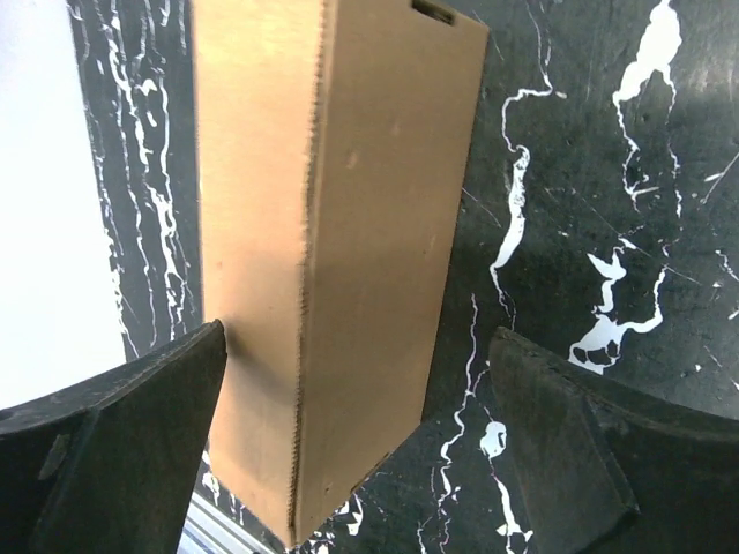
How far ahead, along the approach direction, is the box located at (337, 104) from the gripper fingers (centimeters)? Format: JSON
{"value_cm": 2.1}
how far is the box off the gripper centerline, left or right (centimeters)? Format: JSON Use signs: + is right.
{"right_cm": -0.4}
